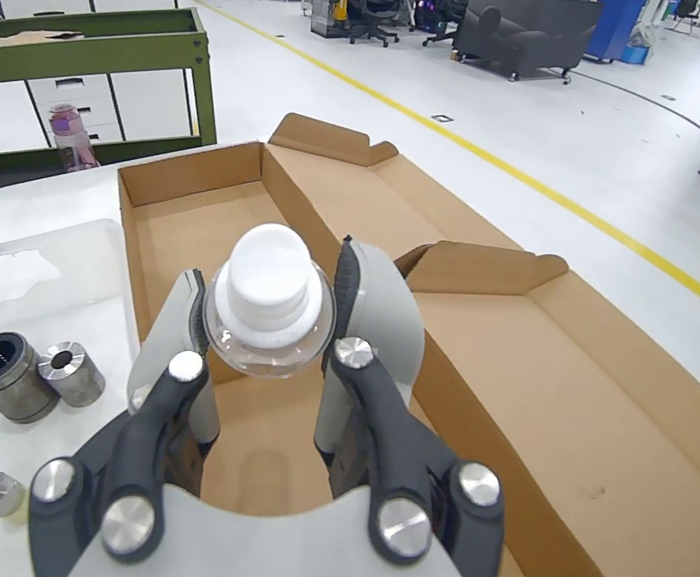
| depth gap point (549, 107) vs point (249, 123) | 2.5 feet |
| point (539, 0) z distance from camera | 9.8 feet |
| distance camera to point (157, 111) | 5.9 feet |
| foreground pick, point (518, 317) vs point (535, 419) | point (535, 419) |
